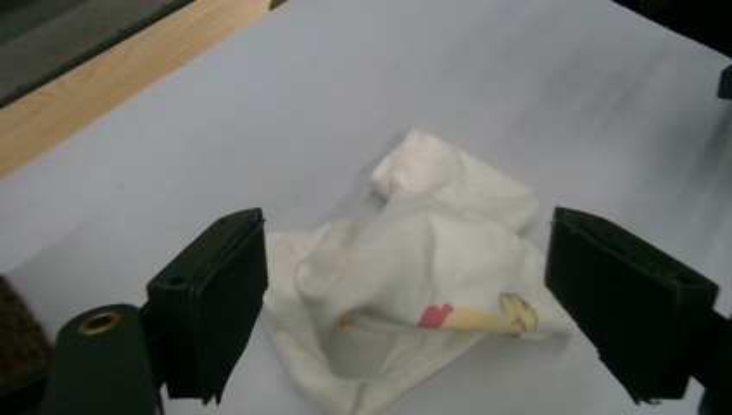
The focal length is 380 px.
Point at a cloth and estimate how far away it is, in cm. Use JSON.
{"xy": [415, 260], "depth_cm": 18.9}
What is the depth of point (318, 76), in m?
0.354
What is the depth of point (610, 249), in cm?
7.5
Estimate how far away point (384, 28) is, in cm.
38.7
